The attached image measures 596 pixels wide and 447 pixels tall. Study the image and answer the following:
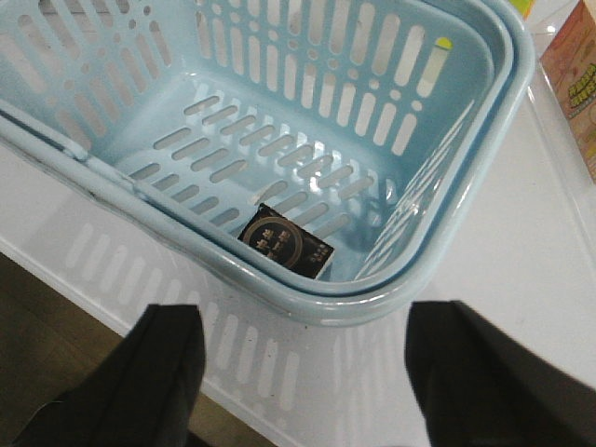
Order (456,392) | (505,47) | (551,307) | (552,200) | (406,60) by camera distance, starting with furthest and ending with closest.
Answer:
(552,200), (551,307), (406,60), (505,47), (456,392)

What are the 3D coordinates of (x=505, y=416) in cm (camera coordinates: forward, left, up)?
(7.9, -3.6, -3.5)

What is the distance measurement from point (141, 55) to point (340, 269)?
25.8 cm

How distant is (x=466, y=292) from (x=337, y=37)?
0.770 feet

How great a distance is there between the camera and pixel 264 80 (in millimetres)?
436

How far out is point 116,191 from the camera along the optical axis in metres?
0.215

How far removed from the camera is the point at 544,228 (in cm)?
41.9

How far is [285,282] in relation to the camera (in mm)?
199

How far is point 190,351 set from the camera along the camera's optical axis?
4.00 inches

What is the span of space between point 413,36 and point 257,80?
17.3 cm

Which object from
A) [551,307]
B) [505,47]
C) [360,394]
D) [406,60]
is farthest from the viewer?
[551,307]

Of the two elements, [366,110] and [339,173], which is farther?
[339,173]

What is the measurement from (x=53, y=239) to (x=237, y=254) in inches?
10.64

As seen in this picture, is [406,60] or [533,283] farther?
[533,283]

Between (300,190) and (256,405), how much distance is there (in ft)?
0.604

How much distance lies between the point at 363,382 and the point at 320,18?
0.921ft

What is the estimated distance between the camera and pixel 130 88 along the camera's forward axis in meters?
0.418

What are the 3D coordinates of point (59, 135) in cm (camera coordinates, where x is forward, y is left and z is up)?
(22.9, 11.7, 3.8)

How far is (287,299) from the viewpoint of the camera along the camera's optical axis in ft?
0.646

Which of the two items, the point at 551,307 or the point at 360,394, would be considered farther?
the point at 551,307

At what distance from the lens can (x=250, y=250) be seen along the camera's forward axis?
8.15 inches

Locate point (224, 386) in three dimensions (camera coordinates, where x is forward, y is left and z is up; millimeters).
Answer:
(357, 54, -135)

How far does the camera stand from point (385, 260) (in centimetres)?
22.1
